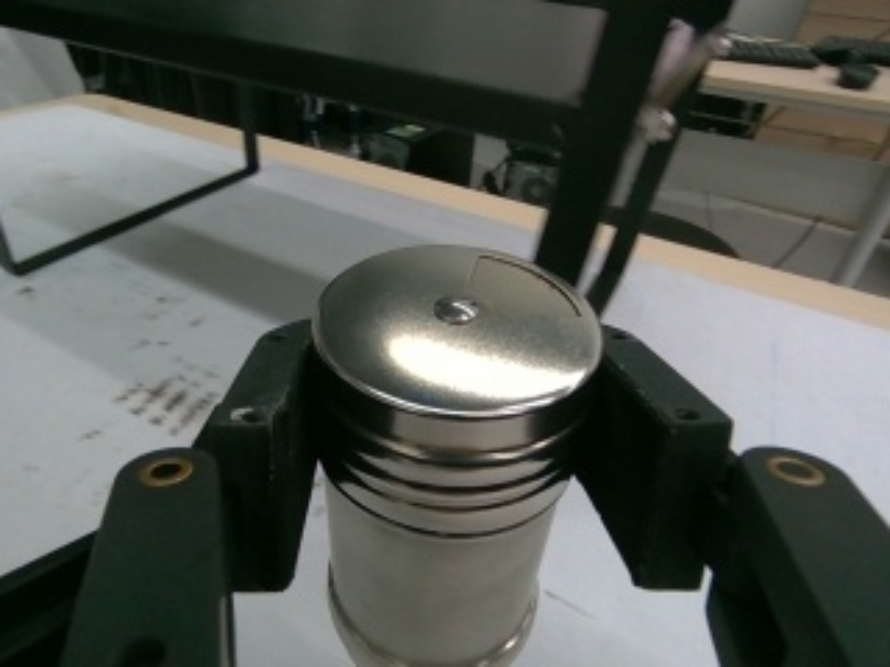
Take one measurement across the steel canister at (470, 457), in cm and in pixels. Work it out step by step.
Physical size: about 3.2 cm
Opposite edges: (324, 457), (571, 457)
Apparent size = 571 - 324 = 247 px
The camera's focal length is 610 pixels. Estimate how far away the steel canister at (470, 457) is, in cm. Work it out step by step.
Distance from the camera = focal length * physical size / apparent size = 610 * 3.2 / 247 = 7.9 cm
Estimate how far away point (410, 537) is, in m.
0.077
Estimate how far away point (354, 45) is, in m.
0.189
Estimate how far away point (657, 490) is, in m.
0.071
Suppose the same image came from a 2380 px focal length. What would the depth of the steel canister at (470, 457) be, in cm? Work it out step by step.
Distance from the camera = focal length * physical size / apparent size = 2380 * 3.2 / 247 = 30.8 cm
